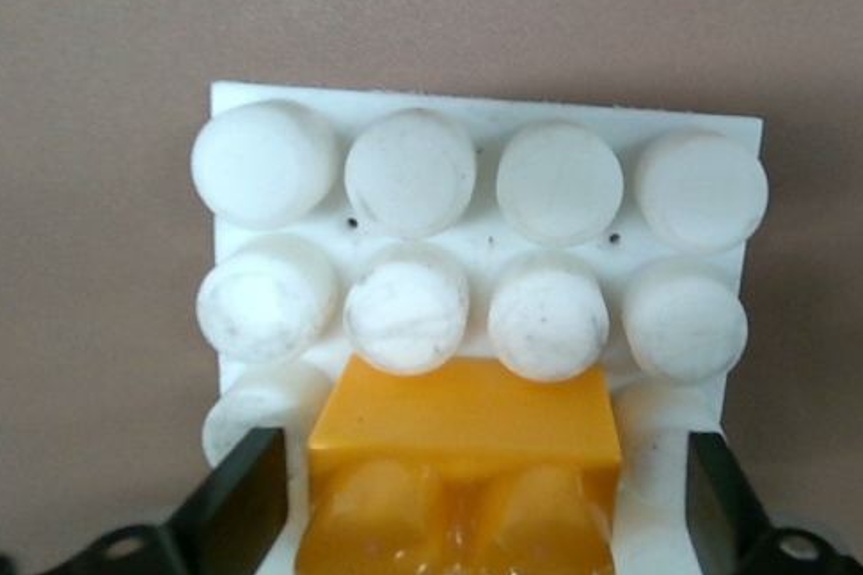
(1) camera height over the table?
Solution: It's 165 millimetres up.
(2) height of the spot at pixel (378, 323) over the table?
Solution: It's 20 millimetres up.
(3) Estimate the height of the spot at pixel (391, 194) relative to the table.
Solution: Its height is 20 millimetres.
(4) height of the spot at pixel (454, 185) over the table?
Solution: Its height is 20 millimetres.
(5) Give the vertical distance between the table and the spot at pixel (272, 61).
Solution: Its height is 0 millimetres.
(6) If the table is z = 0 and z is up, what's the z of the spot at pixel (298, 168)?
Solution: It's 19 millimetres up.
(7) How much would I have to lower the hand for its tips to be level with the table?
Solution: The drop is 18 millimetres.
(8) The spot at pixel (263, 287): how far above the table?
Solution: It's 20 millimetres up.
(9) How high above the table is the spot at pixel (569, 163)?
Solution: Its height is 18 millimetres.
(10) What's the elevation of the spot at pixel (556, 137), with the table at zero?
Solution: It's 16 millimetres up.
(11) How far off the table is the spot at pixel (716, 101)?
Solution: It's 0 millimetres up.
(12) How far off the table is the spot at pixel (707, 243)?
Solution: Its height is 18 millimetres.
